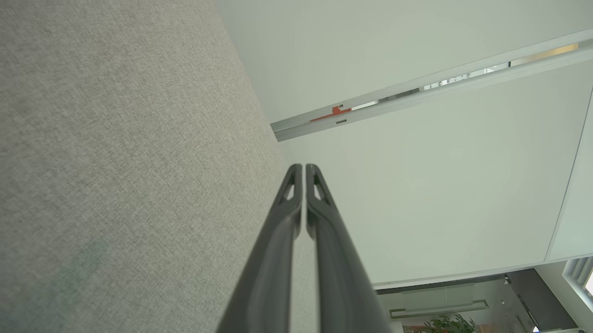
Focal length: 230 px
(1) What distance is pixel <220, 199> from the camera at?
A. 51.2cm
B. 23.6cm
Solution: B
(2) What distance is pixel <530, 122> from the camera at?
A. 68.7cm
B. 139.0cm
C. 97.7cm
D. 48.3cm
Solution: A
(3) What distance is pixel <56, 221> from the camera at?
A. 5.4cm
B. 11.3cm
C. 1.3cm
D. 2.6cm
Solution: B
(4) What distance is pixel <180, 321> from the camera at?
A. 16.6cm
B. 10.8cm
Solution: A
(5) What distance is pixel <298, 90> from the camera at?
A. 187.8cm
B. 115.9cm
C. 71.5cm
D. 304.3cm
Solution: C
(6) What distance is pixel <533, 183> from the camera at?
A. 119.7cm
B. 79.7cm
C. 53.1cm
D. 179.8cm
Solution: B
